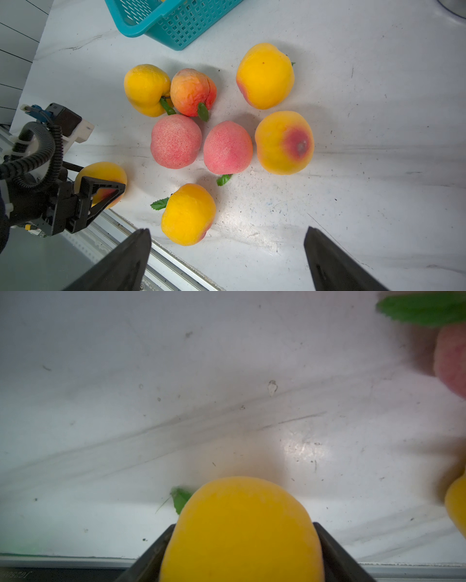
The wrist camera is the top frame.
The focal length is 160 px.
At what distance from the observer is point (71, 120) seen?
0.722ft

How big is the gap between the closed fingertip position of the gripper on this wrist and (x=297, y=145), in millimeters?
129

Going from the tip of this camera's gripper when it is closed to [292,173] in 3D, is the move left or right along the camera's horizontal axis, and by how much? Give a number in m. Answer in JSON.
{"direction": "right", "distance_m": 0.080}

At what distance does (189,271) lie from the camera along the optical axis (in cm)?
28.0

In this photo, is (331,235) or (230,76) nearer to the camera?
(331,235)

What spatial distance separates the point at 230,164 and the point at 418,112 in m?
0.254

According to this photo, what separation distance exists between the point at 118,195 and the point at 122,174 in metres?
0.037

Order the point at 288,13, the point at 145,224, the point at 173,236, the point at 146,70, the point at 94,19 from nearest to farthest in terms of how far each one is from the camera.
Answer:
the point at 173,236, the point at 146,70, the point at 288,13, the point at 145,224, the point at 94,19

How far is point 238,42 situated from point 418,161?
30.2 centimetres

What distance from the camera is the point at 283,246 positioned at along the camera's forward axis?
24.3cm

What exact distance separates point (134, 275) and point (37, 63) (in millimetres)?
627

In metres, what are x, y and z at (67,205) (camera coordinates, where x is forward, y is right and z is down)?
(0.208, -0.203, 0.071)

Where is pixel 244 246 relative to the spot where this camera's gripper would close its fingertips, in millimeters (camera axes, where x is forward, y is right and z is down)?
(163, 27, 98)

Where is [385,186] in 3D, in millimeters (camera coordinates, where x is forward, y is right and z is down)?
(216, 211, 51)

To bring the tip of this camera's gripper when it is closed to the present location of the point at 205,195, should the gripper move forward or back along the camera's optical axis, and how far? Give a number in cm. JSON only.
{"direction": "forward", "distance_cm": 14.8}

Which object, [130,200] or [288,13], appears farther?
[130,200]

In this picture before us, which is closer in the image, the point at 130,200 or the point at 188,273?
the point at 188,273

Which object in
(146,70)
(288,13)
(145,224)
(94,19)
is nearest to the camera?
(146,70)

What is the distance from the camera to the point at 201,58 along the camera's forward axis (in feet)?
0.991

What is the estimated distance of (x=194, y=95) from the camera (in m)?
0.234

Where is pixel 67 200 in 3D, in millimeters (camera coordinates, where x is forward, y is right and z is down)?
(206, -202, 66)

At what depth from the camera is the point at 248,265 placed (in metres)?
0.254

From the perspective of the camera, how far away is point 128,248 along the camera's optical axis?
3.07 inches

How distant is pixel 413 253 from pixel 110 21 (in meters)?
0.651

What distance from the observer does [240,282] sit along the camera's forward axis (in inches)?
10.06

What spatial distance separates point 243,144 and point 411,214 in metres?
0.230

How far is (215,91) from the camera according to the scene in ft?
0.854
